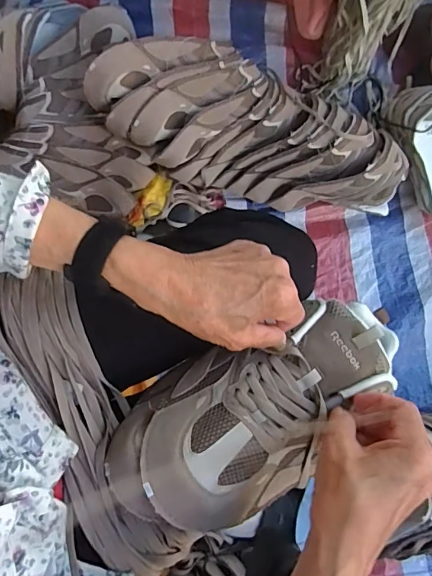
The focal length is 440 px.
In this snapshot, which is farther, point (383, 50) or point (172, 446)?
point (383, 50)

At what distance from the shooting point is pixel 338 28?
0.84 meters

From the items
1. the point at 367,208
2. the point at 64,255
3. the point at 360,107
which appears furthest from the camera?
the point at 360,107

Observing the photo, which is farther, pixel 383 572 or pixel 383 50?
pixel 383 50

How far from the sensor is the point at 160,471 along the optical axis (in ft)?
1.06

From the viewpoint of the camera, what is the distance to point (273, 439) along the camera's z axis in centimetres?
35.8

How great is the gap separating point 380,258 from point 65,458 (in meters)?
0.73

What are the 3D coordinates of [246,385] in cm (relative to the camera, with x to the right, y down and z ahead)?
(2.6, 8.2, 36.7)

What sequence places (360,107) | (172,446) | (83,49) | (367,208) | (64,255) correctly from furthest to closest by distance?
(360,107) > (367,208) > (83,49) > (172,446) > (64,255)

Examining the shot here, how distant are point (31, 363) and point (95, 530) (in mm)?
145

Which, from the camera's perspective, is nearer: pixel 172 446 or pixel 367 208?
pixel 172 446

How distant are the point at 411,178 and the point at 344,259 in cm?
20.9

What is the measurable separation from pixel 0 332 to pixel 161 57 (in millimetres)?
498

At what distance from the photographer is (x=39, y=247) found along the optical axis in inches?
11.59

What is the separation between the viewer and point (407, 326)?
0.84 m

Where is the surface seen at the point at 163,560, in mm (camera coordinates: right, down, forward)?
(-44, 230, 369)

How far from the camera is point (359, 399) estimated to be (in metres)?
0.37

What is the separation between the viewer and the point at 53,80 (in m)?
0.72

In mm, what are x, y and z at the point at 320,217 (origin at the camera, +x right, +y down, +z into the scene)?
(212, -143, 889)

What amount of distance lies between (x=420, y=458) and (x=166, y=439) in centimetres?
18.1

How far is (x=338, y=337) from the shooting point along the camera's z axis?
37.5 cm

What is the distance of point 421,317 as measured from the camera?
845 millimetres

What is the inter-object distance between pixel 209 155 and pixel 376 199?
0.31 meters
